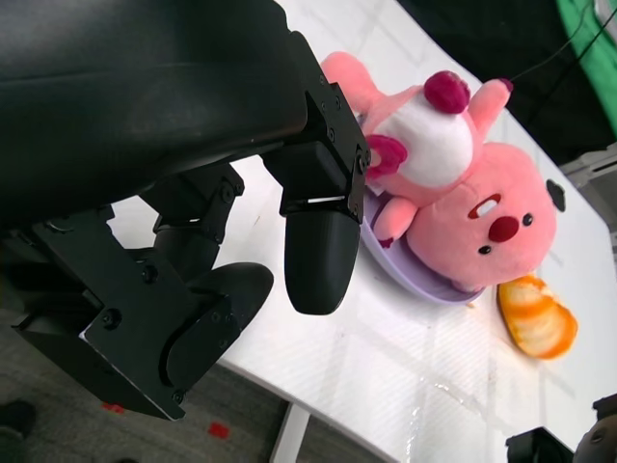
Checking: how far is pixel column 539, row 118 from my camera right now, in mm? About 906 mm.
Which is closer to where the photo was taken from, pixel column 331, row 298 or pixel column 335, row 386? Pixel column 331, row 298.
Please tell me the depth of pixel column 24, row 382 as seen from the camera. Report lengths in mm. About 719 mm.
